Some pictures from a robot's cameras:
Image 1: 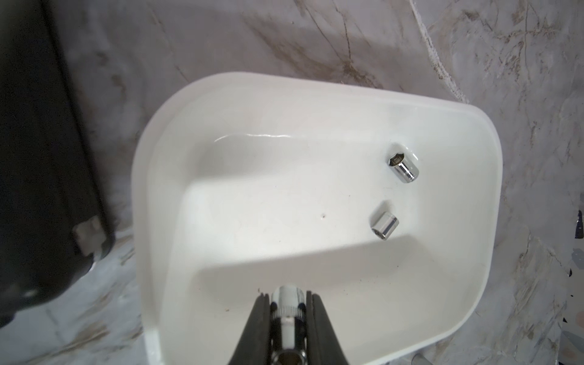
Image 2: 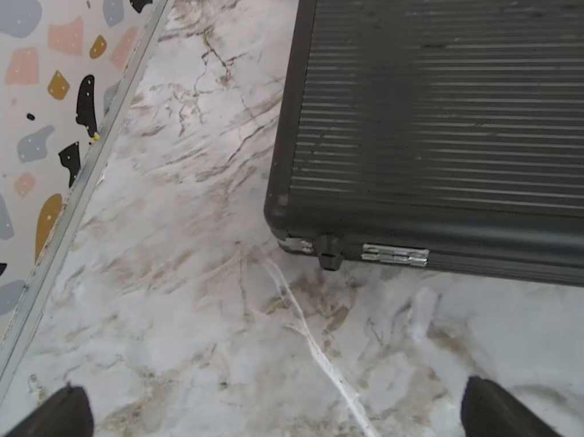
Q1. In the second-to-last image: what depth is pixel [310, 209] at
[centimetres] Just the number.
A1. 17.8

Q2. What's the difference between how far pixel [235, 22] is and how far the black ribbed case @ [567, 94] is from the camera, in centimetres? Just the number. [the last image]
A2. 14.3

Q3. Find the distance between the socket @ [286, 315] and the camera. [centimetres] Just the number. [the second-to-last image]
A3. 7.6

